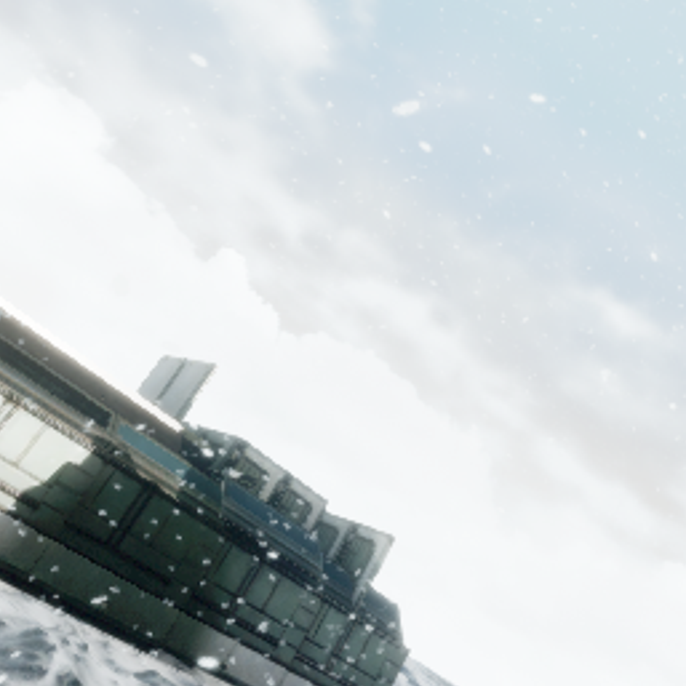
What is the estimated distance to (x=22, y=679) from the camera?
13.9m

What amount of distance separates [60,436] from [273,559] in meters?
6.58

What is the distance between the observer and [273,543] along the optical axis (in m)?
22.4

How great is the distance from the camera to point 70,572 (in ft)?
65.7

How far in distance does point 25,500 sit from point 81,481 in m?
1.09

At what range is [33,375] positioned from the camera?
24.6 metres

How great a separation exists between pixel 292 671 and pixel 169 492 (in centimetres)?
586

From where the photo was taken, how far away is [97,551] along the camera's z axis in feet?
66.6

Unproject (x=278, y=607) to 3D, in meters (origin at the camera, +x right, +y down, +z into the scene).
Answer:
(-1.26, 6.29, 23.11)

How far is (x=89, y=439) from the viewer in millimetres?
20304

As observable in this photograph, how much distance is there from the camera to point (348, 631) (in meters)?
24.5

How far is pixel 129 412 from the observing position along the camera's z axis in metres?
23.0

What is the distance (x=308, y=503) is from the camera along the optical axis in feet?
84.6

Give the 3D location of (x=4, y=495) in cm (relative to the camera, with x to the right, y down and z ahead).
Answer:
(-640, 275, 1909)

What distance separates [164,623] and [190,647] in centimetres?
97

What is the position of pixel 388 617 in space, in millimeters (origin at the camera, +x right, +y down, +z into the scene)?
(1630, 7612, 26191)
